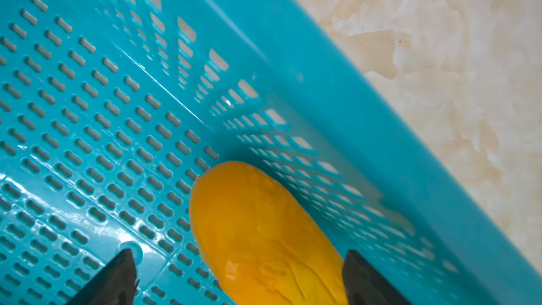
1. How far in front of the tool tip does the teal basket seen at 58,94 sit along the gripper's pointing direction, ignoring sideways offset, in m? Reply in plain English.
Projected onto the approach axis, the distance from the fingertips to the teal basket seen at 58,94 comes to 0.065 metres.
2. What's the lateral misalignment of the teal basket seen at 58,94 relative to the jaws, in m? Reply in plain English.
The horizontal offset in the image from the tool tip to the teal basket seen at 58,94 is 0.106 metres left.
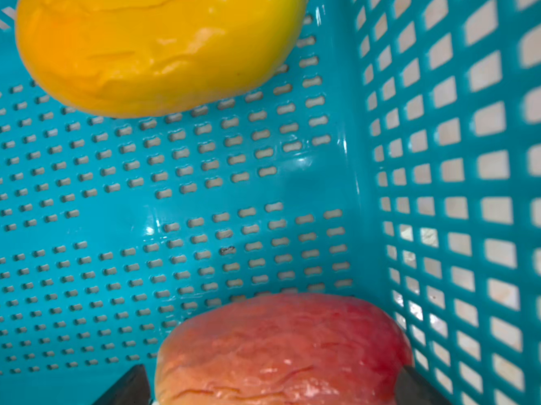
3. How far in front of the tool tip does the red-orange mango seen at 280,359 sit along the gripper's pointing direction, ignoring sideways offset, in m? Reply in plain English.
Projected onto the approach axis, the distance from the fingertips to the red-orange mango seen at 280,359 comes to 0.012 metres.
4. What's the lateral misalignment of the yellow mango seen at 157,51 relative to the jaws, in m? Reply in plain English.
The horizontal offset in the image from the tool tip to the yellow mango seen at 157,51 is 0.043 metres left.
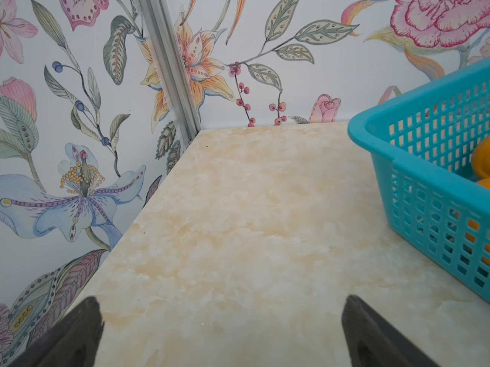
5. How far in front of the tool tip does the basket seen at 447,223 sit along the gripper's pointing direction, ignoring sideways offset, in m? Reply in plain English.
Projected onto the approach axis, the distance from the fingertips to the basket seen at 447,223 comes to 0.072 metres.
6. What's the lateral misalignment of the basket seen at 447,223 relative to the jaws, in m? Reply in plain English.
The horizontal offset in the image from the tool tip to the basket seen at 447,223 is 0.152 metres right.
